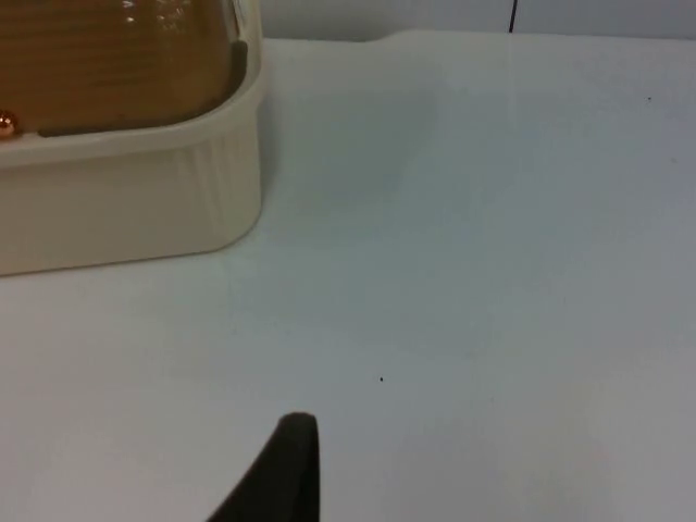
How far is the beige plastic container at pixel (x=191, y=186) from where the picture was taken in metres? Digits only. 0.467
